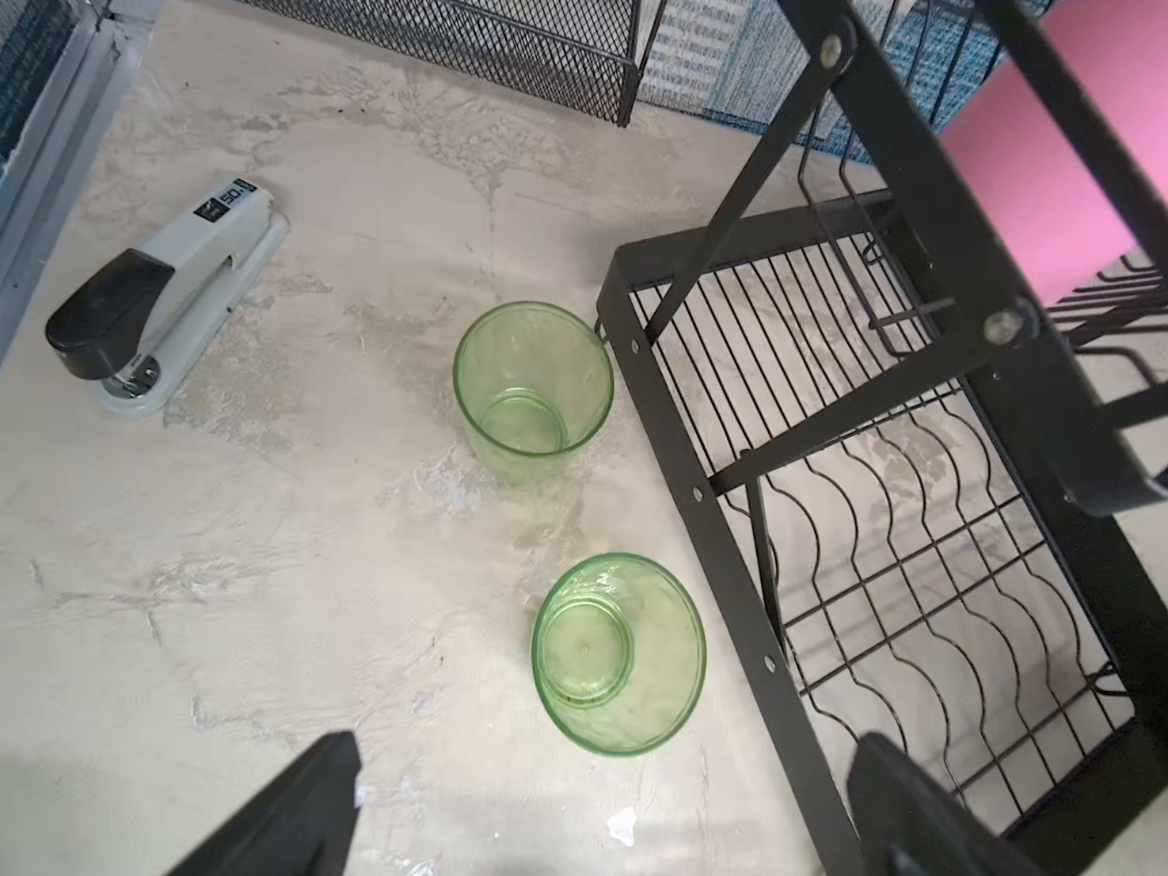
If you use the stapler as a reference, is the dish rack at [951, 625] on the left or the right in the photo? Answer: right
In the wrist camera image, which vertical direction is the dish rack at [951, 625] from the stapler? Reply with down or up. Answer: down
